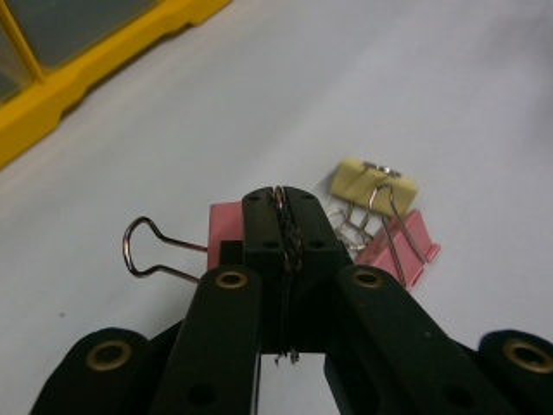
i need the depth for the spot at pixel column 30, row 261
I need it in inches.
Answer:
7.0 inches
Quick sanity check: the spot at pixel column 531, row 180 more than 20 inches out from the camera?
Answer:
Nope
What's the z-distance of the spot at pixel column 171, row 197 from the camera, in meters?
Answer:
0.205 meters
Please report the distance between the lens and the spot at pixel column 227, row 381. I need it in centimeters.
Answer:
5.1 centimeters
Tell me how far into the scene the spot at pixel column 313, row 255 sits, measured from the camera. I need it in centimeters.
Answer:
8.1 centimeters
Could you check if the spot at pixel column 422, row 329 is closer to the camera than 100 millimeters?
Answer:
Yep
